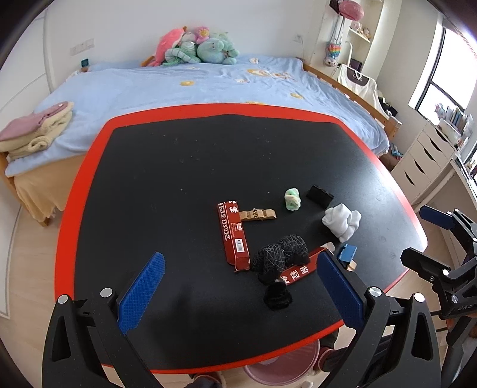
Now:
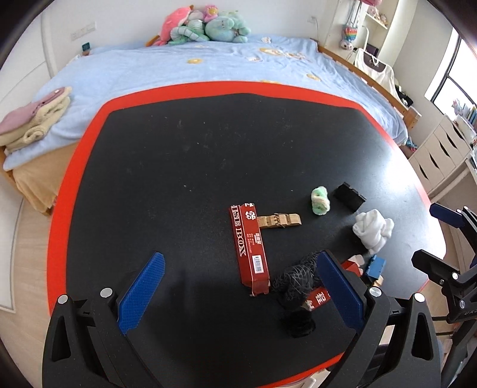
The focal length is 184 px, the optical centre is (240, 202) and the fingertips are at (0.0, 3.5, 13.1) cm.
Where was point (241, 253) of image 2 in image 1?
[226, 238]
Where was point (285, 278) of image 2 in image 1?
[260, 253]
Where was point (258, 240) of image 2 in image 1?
[240, 228]
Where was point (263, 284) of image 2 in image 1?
[244, 261]
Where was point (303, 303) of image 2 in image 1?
[278, 277]
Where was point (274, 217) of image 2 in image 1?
[253, 211]
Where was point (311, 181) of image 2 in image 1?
[286, 184]
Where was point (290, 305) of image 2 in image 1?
[268, 279]
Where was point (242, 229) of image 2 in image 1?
[227, 219]
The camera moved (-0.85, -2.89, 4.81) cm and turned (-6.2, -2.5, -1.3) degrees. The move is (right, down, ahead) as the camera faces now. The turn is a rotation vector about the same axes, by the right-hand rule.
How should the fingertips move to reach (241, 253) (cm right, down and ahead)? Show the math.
Same point in image 1: (226, 238)
Lens distortion: small
Corrected for the turn = (226, 238) rotated by (6.2, 2.5, 1.3) degrees = (234, 217)
Disparity in y = 217 - 253 = -36 px
Pixels from centre = 217 - 202 = 15 px
Depth = (focal length × move down - pixels from centre × move ahead) / disparity = (184 × (-2.89) - 15 × 4.81) / (-36) = (-531.76 - 72.15) / (-36) = -603.91 / (-36) = 16.8 cm
Right of the camera = (x - centre x) × depth / focal length = (241 - 240) × 16.8 / 184 = 0.1 cm
Down from the camera = (y - centre y) × depth / focal length = (253 - 202) × 16.8 / 184 = 4.7 cm
Offset = (right, down, depth) - fingertips = (0.1, 4.7, 16.8) - (0.0, 3.5, 13.1) = (0.1, 1.2, 3.7) cm
Would the fingertips close on that exact spot? no
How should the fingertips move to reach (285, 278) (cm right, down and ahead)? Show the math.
Same point in image 1: (260, 253)
Lens distortion: too large to triangulate
Depth by eye ≈ 13.6 cm
Right of the camera ≈ 3.6 cm
Down from the camera ≈ 6.2 cm
Offset = (right, down, depth) - fingertips = (3.6, 6.2, 13.6) - (0.0, 3.5, 13.1) = (3.6, 2.7, 0.5) cm
Would the fingertips close on that exact spot? no
